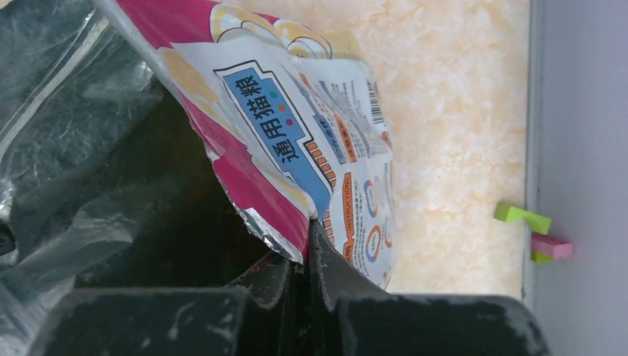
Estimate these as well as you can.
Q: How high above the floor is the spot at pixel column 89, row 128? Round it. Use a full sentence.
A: The spot at pixel column 89, row 128 is 0.22 metres above the floor.
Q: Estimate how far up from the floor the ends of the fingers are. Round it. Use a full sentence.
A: To bring its tips level with the floor, the hand must descend 0.28 metres.
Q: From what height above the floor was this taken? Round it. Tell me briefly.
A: The camera is 0.43 metres above the floor.
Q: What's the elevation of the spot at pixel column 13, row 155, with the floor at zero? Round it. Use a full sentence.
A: The spot at pixel column 13, row 155 is 0.24 metres above the floor.
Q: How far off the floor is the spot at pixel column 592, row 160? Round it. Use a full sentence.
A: Relative to the floor, the height of the spot at pixel column 592, row 160 is 0.05 metres.
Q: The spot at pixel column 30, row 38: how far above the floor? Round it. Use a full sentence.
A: Relative to the floor, the height of the spot at pixel column 30, row 38 is 0.28 metres.
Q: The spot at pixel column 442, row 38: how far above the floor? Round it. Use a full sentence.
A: Relative to the floor, the height of the spot at pixel column 442, row 38 is 0.00 metres.
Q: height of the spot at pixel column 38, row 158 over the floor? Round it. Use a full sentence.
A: Measured up from the floor, the spot at pixel column 38, row 158 is at 0.23 metres.
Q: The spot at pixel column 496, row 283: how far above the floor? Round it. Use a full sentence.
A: The spot at pixel column 496, row 283 is 0.00 metres above the floor.
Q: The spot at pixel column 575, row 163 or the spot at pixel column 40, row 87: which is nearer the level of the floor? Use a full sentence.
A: The one that's lower is the spot at pixel column 575, row 163.
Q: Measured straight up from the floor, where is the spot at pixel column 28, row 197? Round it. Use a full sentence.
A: The spot at pixel column 28, row 197 is 0.23 metres above the floor.
